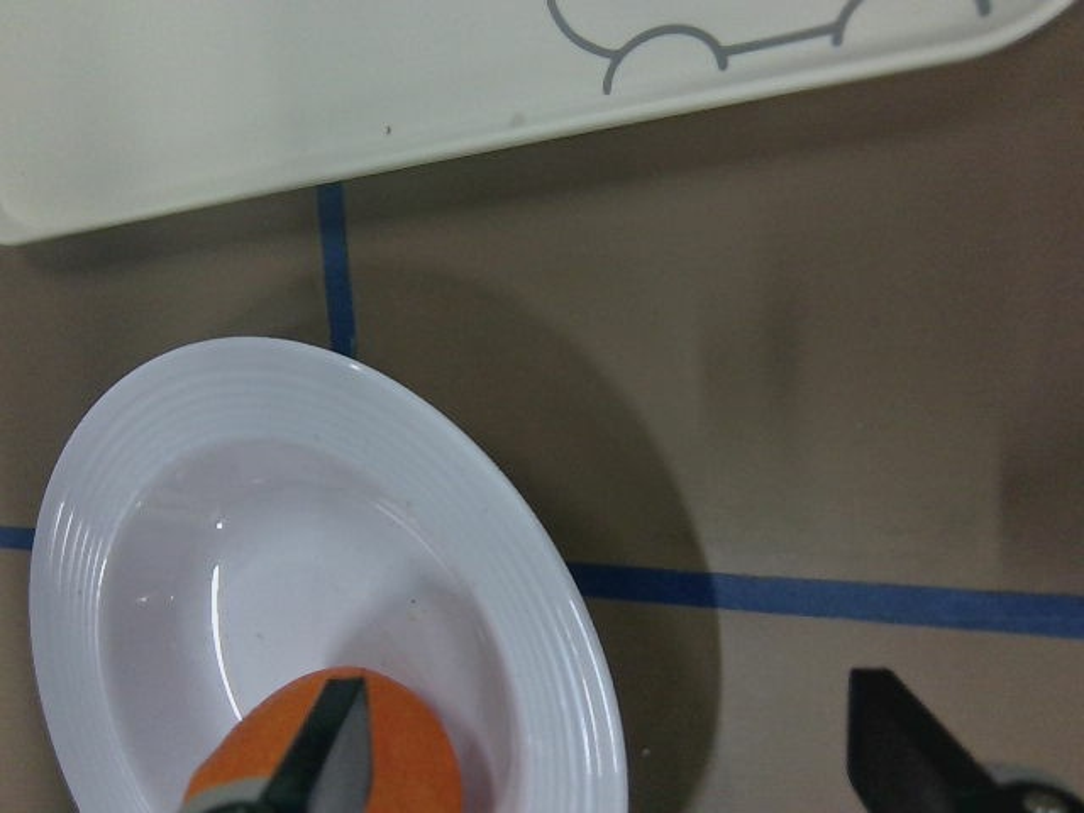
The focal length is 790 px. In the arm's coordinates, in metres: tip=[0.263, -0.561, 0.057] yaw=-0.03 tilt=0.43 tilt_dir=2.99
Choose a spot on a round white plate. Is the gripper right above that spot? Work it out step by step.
Round white plate: at (265, 515)
Going straight down, the gripper lands at: (677, 608)
Offset right in the image ~ -0.132 m
Offset up in the image ~ 0.019 m
Image right, in the arm's axes = (cos(yaw), sin(yaw)) = (cos(-0.03), sin(-0.03)) = (1.000, -0.030)
Image up, in the arm's axes = (-sin(yaw), cos(yaw)) = (0.030, 1.000)
Move = offset right * image right + offset up * image up = -0.132 * (1.000, -0.030) + 0.019 * (0.030, 1.000) = (-0.131, 0.023) m
New position = tip + move = (0.263, -0.561) + (-0.131, 0.023) = (0.132, -0.538) m
Distance to move = sqrt((-0.131)**2 + 0.023**2) = 0.133 m
Lined up (within 0.02 m)? 0.133 >= 0.02, so no
